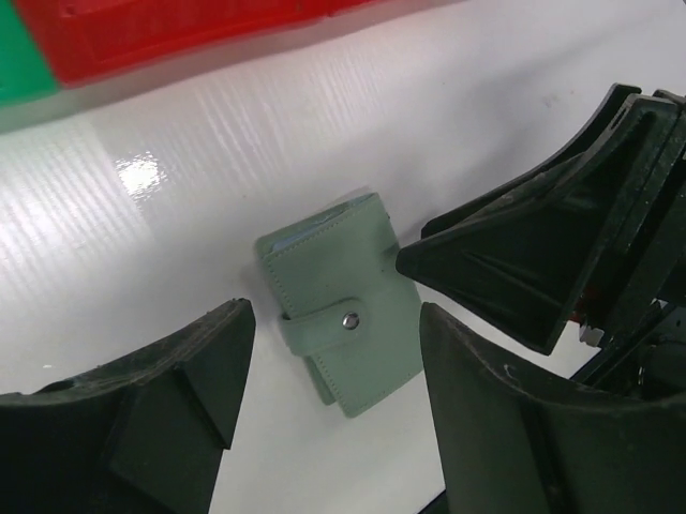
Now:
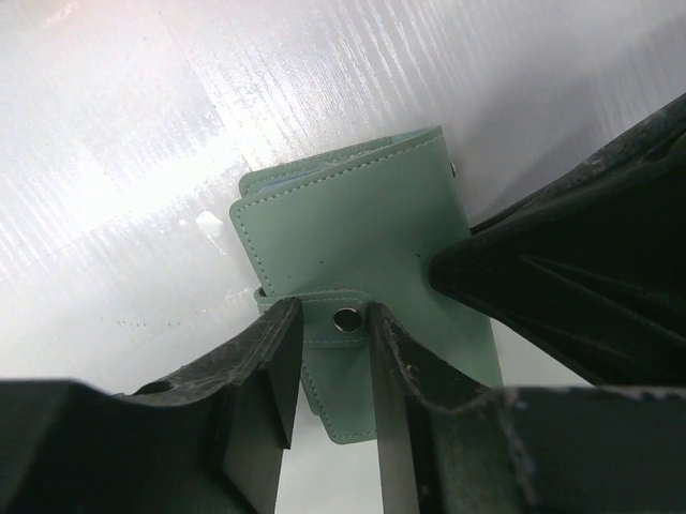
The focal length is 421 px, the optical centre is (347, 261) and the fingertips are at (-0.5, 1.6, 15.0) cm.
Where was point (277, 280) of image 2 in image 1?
[298, 306]
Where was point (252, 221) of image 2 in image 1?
[279, 266]
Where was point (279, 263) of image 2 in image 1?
[299, 293]
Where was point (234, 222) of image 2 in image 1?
[264, 271]
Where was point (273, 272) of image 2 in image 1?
[296, 301]
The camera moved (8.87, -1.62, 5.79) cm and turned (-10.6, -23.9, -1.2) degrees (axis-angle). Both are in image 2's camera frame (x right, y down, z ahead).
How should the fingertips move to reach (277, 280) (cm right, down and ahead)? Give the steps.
In image 1: (298, 306)
Lens distortion: small
Without the rotation = (298, 306) rotated by (10.6, 23.9, 1.2) degrees = (478, 228)
Parallax in x = 478 − 277 = 201 px
Pixels from centre = 478 − 347 = 131 px
Depth = (focal length × move right − pixels from centre × move ahead) / parallax = (421 × 8.87 − 131 × 5.79) / 201 = (3734.27 − 758.49) / 201 = 2975.78 / 201 = 14.8 cm
Right of the camera = (x − centre x) × depth / focal length = (277 − 347) × 14.8 / 421 = -2.5 cm
Down from the camera = (y − centre y) × depth / focal length = (280 − 261) × 14.8 / 421 = 0.7 cm
From the fingertips = (right, down, depth) − fingertips = (-2.5, 0.7, 14.8) − (-0.5, 1.6, 15.0) = (-2.0, -0.9, -0.2) cm
Would closing now pinch that exact spot? maybe
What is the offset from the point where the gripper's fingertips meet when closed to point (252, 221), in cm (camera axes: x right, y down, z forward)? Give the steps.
In image 1: (279, 266)
Lens distortion: small
Without the rotation = (279, 266) rotated by (10.6, 23.9, 1.2) degrees = (459, 186)
Parallax in x = 459 − 252 = 207 px
Pixels from centre = 459 − 347 = 112 px
Depth = (focal length × move right − pixels from centre × move ahead) / parallax = (421 × 8.87 − 112 × 5.79) / 207 = (3734.27 − 648.48) / 207 = 3085.79 / 207 = 14.9 cm
Right of the camera = (x − centre x) × depth / focal length = (252 − 347) × 14.9 / 421 = -3.4 cm
Down from the camera = (y − centre y) × depth / focal length = (221 − 261) × 14.9 / 421 = -1.4 cm
From the fingertips = (right, down, depth) − fingertips = (-3.4, -1.4, 14.9) − (-0.5, 1.6, 15.0) = (-2.9, -3.0, -0.1) cm
Would closing now pinch that exact spot? no
